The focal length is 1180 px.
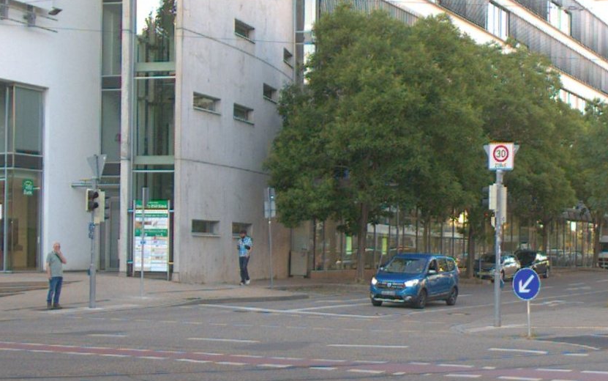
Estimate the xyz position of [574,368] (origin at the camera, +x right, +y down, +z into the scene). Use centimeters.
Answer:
(406, 254, 1747)

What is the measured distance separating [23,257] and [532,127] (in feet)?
82.6

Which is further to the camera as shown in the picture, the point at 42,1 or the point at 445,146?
the point at 445,146

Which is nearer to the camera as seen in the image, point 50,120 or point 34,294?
point 34,294

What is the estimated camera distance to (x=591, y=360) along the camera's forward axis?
62.0ft

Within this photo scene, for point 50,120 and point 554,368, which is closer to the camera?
point 554,368

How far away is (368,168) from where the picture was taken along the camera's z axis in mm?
47237

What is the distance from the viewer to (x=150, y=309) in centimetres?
3499

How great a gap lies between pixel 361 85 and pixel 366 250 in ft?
25.3

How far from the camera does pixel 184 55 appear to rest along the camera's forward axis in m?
41.8

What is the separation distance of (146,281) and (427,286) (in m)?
8.92

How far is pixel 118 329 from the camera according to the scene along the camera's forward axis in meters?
27.9

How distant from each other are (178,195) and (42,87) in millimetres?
6330

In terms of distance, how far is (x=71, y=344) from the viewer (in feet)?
75.3

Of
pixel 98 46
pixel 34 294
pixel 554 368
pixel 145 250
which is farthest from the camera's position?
pixel 98 46

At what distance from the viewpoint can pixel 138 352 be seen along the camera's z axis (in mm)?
20856

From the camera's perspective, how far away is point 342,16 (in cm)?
4660

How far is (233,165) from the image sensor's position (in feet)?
148

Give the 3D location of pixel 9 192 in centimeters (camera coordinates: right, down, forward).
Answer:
(-1036, 8, 4218)

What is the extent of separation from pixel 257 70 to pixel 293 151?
4211 millimetres

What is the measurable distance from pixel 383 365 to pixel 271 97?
3337cm

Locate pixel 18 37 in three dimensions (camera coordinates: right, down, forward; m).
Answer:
(-9.93, -5.06, 42.01)

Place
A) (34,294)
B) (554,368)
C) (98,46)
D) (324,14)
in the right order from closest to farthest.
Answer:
(554,368) < (34,294) < (98,46) < (324,14)
